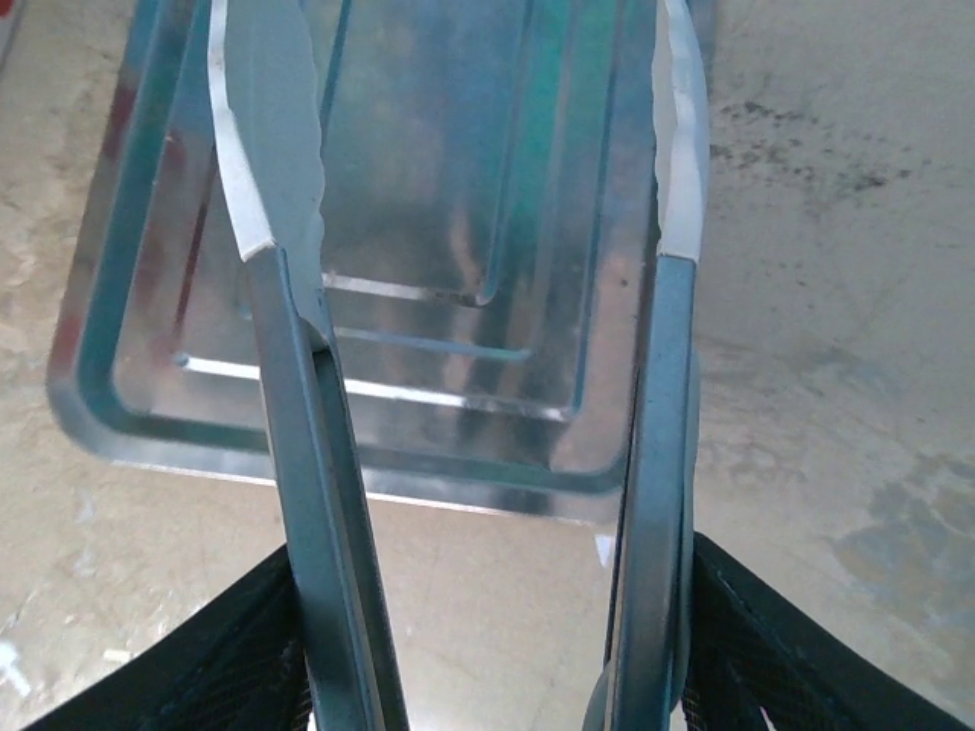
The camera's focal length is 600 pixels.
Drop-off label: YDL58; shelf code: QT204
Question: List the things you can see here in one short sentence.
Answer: There is a shiny metal tray on a stained surface, two gripper fingers with pale tips, and a bit of something red at the top left corner.

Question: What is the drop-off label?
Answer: It's YDL58.

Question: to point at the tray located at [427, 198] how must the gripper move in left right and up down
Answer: left: 3.2 centimeters, then up: 1.3 centimeters

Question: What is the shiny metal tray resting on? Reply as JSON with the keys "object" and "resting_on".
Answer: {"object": "shiny metal tray", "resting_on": "worn, stained grey-beige surface"}

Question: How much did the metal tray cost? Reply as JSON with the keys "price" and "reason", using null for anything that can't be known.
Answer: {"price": null, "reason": "The photo doesn't show what the tray cost."}

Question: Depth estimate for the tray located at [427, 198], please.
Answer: around 27.0 centimeters

